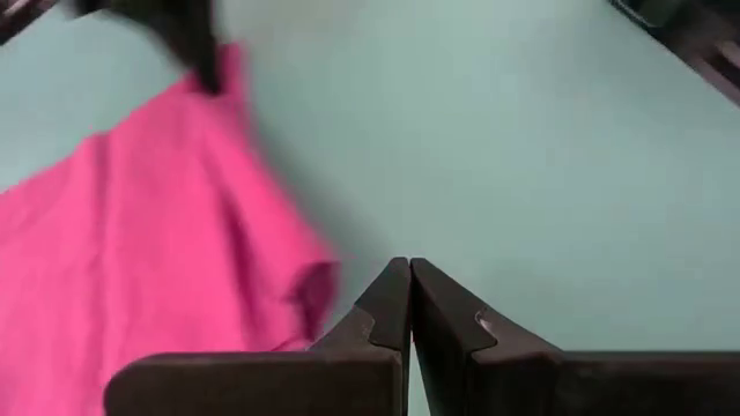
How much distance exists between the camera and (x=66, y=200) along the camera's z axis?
0.990ft

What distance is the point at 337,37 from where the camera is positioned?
265 mm

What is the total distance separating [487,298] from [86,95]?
398mm

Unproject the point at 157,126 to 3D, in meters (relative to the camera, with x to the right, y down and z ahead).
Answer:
(-0.172, -0.067, 0.296)

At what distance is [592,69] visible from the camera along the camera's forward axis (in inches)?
7.31

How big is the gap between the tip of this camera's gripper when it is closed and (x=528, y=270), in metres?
0.080

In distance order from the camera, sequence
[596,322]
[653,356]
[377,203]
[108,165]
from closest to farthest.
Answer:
1. [653,356]
2. [596,322]
3. [377,203]
4. [108,165]

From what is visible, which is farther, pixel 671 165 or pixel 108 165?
pixel 108 165

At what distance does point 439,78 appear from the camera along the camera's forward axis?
0.719 feet

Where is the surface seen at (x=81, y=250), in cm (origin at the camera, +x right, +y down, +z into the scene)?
(-21.7, 2.9, 27.5)

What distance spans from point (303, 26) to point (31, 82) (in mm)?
326

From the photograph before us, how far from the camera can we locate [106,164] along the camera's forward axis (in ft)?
0.988

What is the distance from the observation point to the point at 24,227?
12.28 inches

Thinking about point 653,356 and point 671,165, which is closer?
point 653,356

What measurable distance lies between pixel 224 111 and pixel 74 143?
17.1 centimetres

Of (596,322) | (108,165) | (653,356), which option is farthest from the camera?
(108,165)

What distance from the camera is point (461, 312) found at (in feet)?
0.236

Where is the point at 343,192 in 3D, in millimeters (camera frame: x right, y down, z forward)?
(-17, -11, 215)

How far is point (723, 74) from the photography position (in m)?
0.157

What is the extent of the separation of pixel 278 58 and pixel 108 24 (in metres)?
0.236

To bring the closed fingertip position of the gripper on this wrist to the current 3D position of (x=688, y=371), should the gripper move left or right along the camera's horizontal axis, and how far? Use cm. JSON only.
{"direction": "right", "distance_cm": 2.0}

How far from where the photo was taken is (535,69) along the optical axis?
0.197 meters

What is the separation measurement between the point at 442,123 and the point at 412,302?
0.140 metres

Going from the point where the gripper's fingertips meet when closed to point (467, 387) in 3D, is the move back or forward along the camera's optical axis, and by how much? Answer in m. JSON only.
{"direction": "back", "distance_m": 0.050}

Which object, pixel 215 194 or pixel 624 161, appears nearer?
pixel 624 161

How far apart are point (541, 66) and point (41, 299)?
373mm

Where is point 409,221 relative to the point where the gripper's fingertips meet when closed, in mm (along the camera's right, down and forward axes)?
(9, -14, 84)
